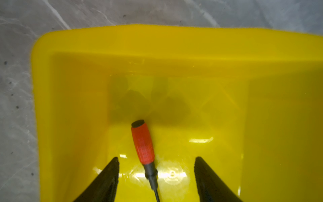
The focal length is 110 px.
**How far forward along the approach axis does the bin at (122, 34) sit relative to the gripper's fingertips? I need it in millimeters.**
9 mm

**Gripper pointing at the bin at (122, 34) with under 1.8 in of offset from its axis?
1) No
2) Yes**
1

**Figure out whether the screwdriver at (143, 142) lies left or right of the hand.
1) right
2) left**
2

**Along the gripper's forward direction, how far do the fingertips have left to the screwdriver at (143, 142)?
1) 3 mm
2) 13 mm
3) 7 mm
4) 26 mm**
4

